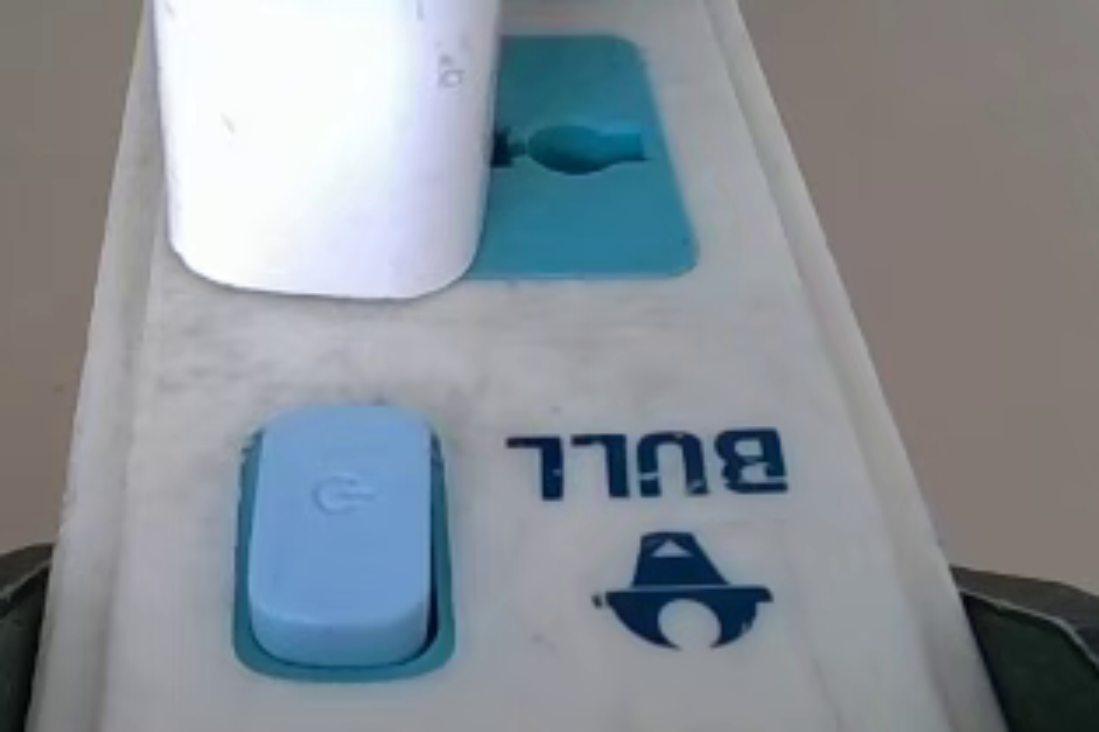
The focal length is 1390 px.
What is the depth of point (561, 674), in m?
0.080
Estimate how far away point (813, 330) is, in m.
0.098
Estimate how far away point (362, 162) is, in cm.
9.3
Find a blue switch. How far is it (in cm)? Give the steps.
Pixel: (327, 541)
Edge pixels: (239, 541), (442, 541)
Size in pixels = 442 - 239 = 203 px
Actual size ≈ 1.2 cm
Distance = focal length * actual size / size in pixels = 1390 * 1.2 / 203 = 8.2 cm
